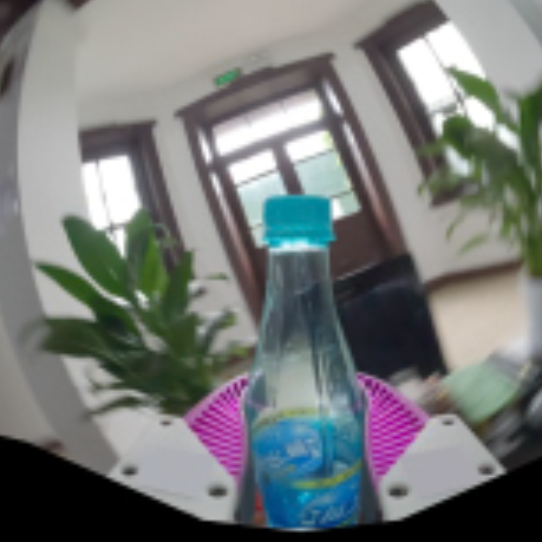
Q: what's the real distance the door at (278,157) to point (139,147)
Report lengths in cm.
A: 171.6 centimetres
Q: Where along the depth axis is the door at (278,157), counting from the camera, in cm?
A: 359.7 centimetres
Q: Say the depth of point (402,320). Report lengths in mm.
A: 861 millimetres
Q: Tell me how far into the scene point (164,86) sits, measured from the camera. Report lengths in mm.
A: 3030 millimetres
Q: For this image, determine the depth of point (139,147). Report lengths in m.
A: 3.276 metres
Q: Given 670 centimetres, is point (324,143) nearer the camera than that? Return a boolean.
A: True
